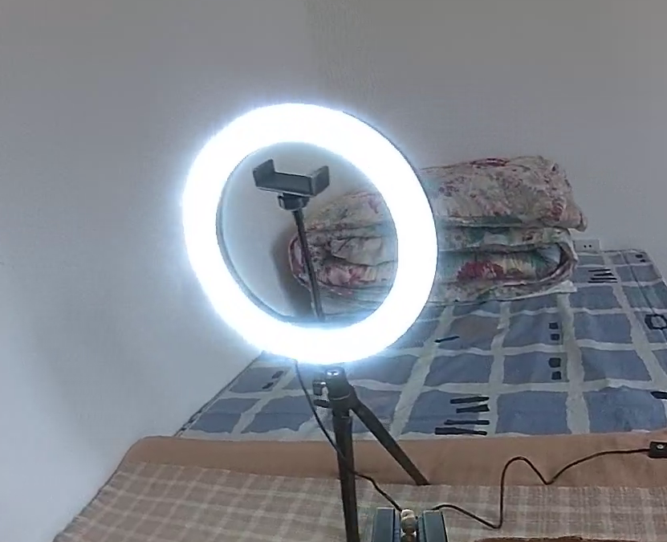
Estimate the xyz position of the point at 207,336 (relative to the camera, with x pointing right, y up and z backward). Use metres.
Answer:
(-0.283, -0.138, -1.079)

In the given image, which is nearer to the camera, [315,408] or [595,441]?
[595,441]

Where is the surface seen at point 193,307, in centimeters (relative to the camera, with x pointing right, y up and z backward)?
(-30.4, -7.0, -104.8)

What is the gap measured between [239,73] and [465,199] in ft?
2.299

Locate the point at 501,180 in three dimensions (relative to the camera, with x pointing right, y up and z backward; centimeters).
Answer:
(38.3, 22.7, -111.1)

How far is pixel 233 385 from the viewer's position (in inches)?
42.91

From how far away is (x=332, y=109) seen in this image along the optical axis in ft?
1.328

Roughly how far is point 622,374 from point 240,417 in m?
0.710

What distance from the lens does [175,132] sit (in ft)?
3.439

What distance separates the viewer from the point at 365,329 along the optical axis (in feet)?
1.538

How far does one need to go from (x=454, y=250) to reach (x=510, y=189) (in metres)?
0.213

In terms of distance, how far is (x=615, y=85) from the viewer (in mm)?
1323

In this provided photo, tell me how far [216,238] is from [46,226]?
0.433m

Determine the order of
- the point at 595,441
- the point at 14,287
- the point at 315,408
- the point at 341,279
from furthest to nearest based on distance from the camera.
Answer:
the point at 341,279 → the point at 315,408 → the point at 14,287 → the point at 595,441

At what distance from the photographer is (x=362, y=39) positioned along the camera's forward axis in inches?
63.32

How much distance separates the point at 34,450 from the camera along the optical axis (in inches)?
25.39

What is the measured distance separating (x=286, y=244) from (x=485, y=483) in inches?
39.44

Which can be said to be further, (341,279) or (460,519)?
(341,279)

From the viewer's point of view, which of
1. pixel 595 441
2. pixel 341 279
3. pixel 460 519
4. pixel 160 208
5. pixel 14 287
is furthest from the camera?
pixel 341 279

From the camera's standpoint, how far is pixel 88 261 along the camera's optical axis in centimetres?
81.1

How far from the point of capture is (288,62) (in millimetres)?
1524

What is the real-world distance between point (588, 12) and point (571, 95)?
30.6 centimetres

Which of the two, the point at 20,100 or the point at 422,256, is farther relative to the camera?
the point at 20,100
